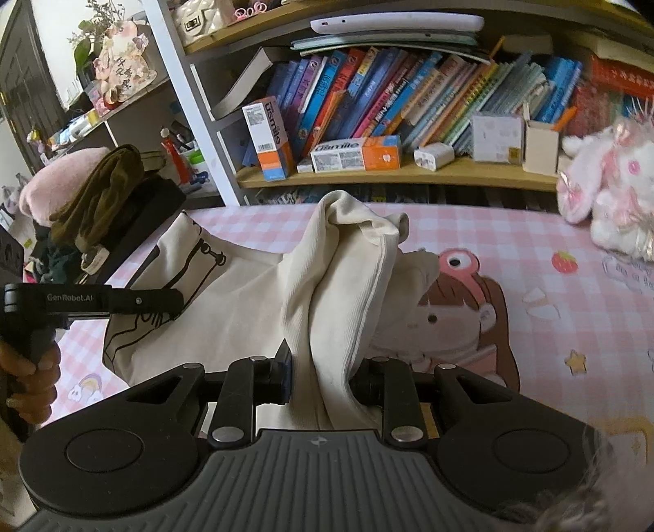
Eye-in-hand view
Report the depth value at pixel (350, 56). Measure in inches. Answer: 15.6 inches.
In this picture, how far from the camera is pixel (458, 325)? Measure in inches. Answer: 10.5 inches.
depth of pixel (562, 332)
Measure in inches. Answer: 8.7 inches.
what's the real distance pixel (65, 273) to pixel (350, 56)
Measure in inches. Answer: 28.3 inches.
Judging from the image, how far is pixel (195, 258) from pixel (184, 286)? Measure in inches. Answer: 0.9 inches.
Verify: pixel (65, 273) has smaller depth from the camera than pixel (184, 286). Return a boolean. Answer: False
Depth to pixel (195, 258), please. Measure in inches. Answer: 8.4 inches.
